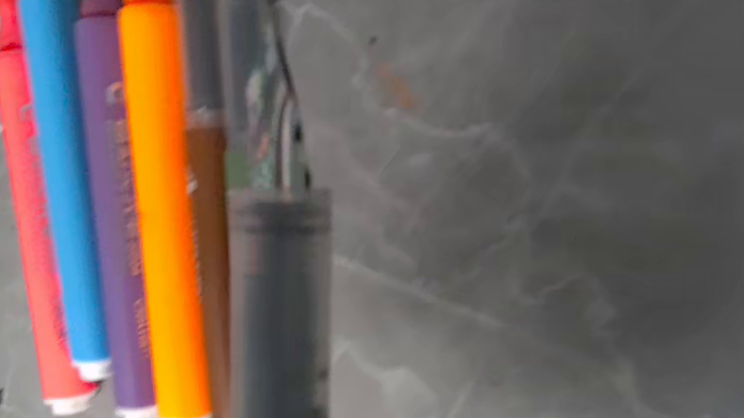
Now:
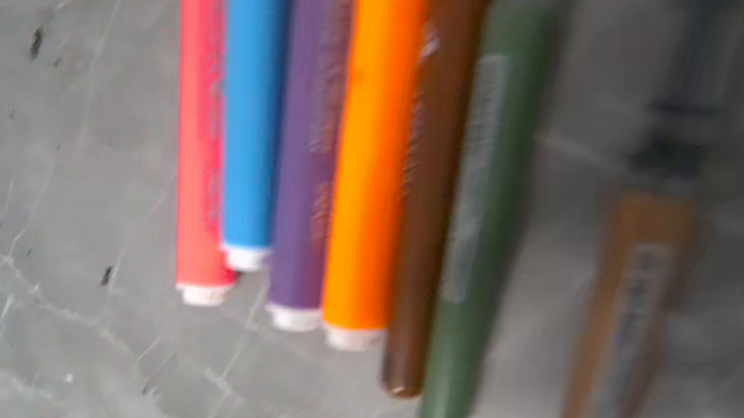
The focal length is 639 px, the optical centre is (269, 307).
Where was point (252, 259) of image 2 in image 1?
[98, 371]
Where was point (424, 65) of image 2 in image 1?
[190, 200]
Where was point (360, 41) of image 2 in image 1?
[137, 187]
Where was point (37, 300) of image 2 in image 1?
out of view
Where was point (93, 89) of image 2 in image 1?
out of view
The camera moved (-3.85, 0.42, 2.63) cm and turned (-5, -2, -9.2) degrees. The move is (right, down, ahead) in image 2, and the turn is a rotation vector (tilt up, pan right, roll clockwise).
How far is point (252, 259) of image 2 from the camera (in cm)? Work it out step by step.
In image 1: (98, 371)
Lens distortion: small
Without the rotation = (98, 371) rotated by (5, 2, 9.2) degrees = (119, 289)
Parallax in x = 119 - 252 = -133 px
Pixels from centre = 119 - 269 = -150 px
Depth = (focal length × move right - pixels from centre × move ahead) / parallax = (639 × (-3.85) - (-150) × 2.63) / (-133) = (-2460.15 - (-394.5)) / (-133) = -2065.65 / (-133) = 15.5 cm
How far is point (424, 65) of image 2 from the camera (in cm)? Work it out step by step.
In image 1: (190, 200)
Lens distortion: small, but non-square pixels can throw off triangulation
Estimated depth ≈ 12.1 cm
